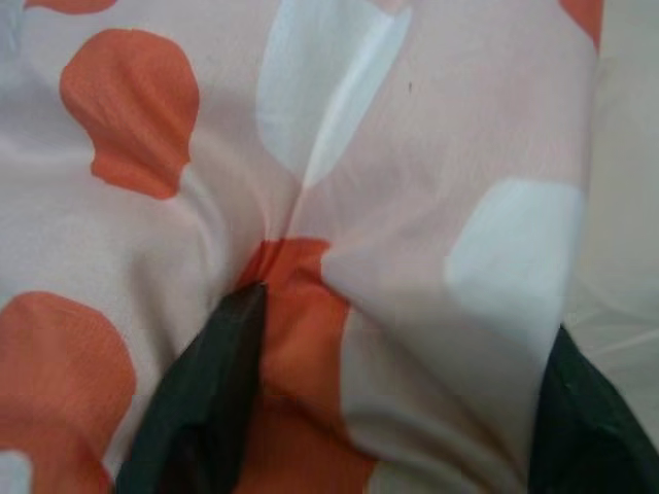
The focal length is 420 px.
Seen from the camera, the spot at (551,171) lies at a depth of 7 centimeters.
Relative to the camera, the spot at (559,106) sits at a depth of 8 centimeters.
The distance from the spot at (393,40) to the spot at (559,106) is 4 centimeters.
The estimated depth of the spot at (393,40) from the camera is 9 centimeters.
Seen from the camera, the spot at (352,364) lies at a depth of 9 centimeters.
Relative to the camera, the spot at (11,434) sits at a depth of 7 centimeters.
